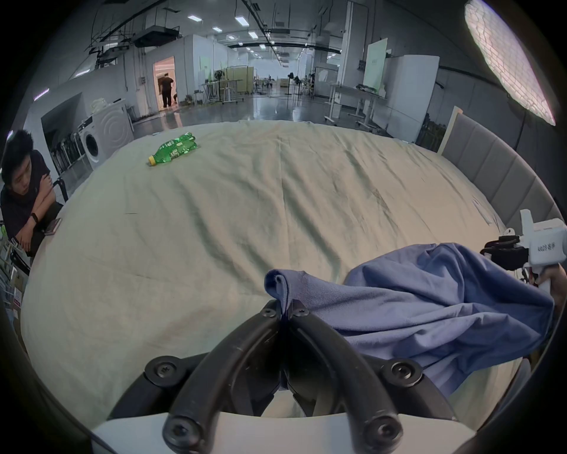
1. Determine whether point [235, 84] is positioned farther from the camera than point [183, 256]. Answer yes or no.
Yes.
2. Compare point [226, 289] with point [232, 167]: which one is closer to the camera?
Point [226, 289].
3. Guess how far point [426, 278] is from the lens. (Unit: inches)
About 6.7 inches.
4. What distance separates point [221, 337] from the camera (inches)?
About 5.6 inches.
